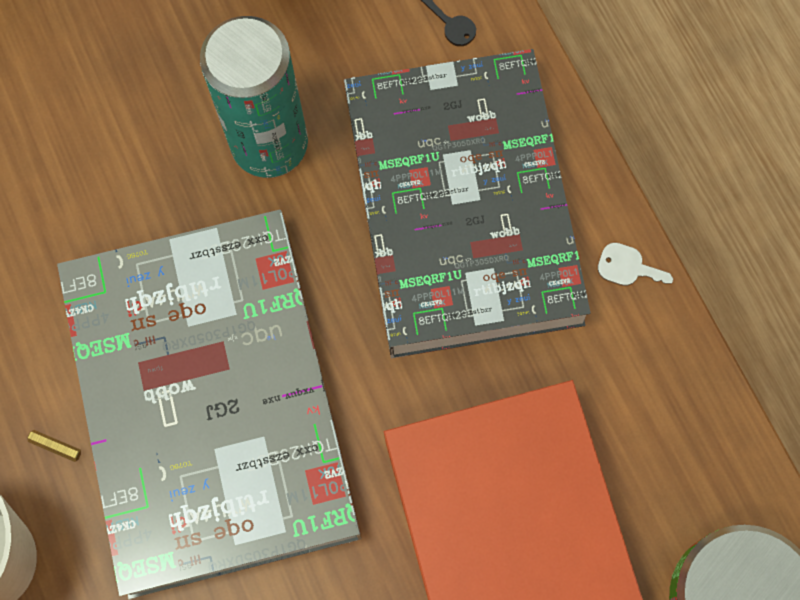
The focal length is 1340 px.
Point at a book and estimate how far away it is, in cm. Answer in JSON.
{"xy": [205, 405], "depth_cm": 83.3}
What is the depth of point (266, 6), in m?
0.942
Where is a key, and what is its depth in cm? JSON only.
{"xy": [627, 266], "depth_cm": 87.8}
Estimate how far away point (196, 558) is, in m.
0.806
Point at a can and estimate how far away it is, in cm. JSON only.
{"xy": [255, 95], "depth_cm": 78.0}
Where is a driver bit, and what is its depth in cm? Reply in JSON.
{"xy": [54, 445], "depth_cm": 84.7}
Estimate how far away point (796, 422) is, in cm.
148.5
